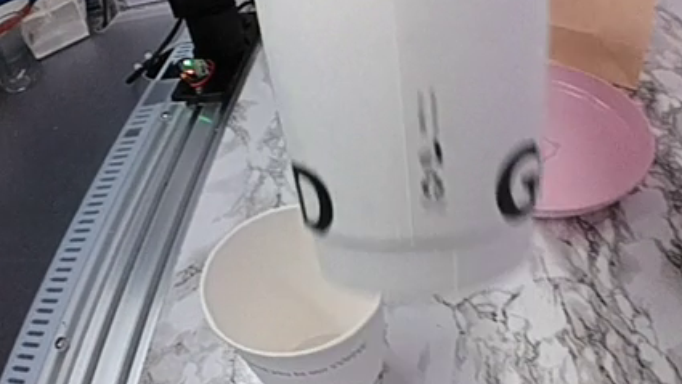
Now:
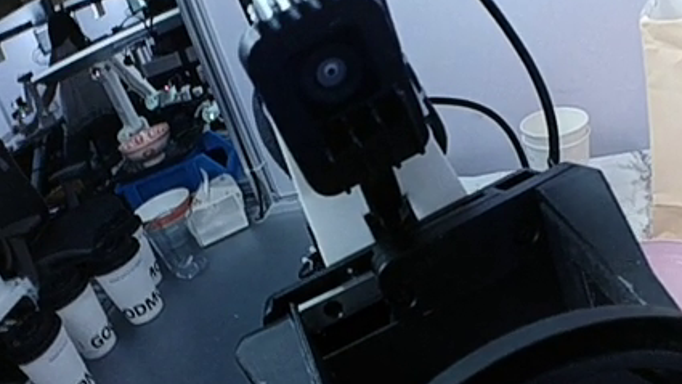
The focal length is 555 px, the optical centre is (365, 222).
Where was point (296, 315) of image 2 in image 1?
moved
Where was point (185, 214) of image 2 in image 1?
[20, 23]
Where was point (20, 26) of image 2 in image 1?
out of view
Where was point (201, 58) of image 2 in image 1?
out of view
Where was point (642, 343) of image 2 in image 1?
on the gripper
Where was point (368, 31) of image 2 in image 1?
moved
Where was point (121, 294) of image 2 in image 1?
out of view
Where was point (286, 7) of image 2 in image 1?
moved
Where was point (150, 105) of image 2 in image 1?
out of view
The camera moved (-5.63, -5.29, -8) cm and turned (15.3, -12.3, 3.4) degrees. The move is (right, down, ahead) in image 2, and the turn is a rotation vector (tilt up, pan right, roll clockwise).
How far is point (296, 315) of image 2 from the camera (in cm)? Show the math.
Same point in image 1: it moved, so can't triangulate
Depth ~ 15.0 cm
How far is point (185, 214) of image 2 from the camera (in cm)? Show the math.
Same point in image 1: (20, 23)
Lens distortion: too large to triangulate
Depth ~ 90.1 cm
